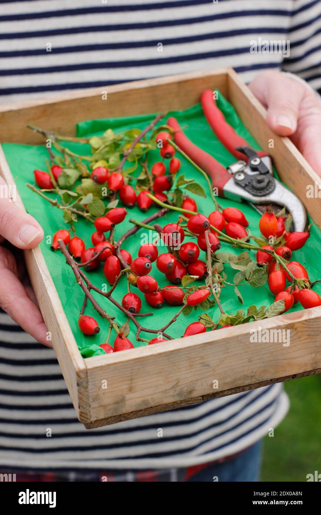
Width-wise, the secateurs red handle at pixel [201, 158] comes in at 1.7 centimetres.
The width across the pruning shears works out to 5.9 centimetres.
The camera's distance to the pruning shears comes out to 87.4 centimetres.
